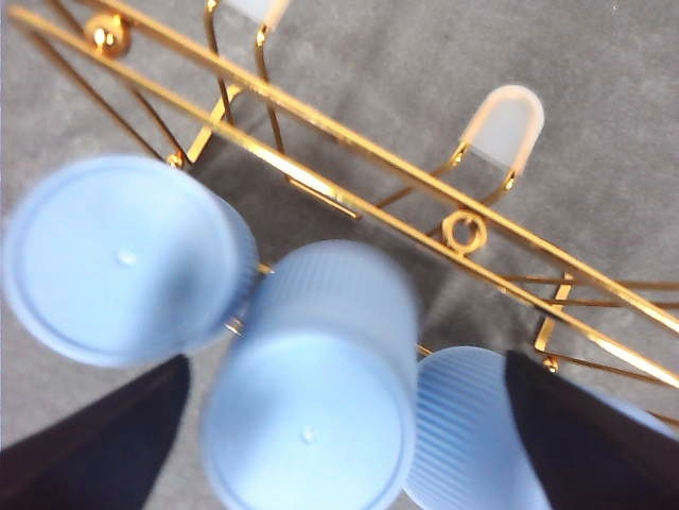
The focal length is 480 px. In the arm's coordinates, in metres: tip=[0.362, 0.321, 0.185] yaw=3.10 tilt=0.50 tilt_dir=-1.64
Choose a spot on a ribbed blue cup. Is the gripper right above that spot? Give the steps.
Ribbed blue cup: at (131, 262)
Where the gripper would land: (351, 368)
Gap right in the image ≈ -0.058 m
Gap up in the image ≈ 0.027 m
Image right, in the arm's axes = (cos(yaw), sin(yaw)) = (cos(3.10), sin(3.10)) = (-0.999, 0.042)
Image up, in the arm's axes = (-sin(yaw), cos(yaw)) = (-0.042, -0.999)
Move = gap right · image right + gap up · image up = -0.058 · (-0.999, 0.042) + 0.027 · (-0.042, -0.999) = (0.057, -0.029) m
New position = tip + move = (0.362, 0.321) + (0.057, -0.029) = (0.419, 0.292) m
Length of the move = √(0.057² + (-0.029)²) = 0.064 m
Lined up (within 0.02 m)? 0.064 ≥ 0.02, so no
